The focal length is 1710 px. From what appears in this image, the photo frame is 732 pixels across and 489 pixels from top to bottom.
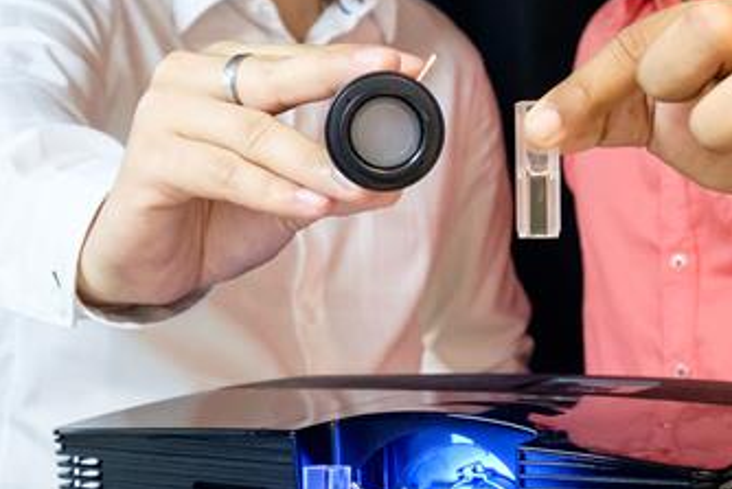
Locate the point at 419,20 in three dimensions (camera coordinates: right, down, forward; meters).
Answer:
(0.05, -0.23, 1.73)

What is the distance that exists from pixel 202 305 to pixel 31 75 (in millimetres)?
306

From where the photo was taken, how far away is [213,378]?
1520 millimetres

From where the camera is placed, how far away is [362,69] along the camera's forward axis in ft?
2.66

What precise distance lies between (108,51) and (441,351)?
45cm

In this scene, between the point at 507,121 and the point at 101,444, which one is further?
the point at 507,121

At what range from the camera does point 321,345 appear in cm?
157

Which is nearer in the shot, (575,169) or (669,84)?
(669,84)

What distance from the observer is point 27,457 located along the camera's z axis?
5.06ft

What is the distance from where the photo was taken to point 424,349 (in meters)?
1.71

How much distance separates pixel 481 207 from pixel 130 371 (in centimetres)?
41

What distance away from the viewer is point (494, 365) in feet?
5.62

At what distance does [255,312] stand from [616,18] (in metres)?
0.46

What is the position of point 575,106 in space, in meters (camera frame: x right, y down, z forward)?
(0.10, -0.07, 0.82)

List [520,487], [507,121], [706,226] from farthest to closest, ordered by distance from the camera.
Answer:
[507,121]
[706,226]
[520,487]

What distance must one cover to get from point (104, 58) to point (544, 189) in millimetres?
766

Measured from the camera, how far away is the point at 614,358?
1.56 metres

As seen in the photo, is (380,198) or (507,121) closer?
(380,198)

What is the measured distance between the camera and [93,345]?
1.52 meters

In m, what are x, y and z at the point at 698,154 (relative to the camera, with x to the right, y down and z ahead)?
(0.18, -0.05, 0.92)

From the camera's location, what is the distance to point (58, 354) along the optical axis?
59.8 inches

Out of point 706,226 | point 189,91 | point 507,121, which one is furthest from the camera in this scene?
point 507,121

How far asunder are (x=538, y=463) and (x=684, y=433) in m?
0.09
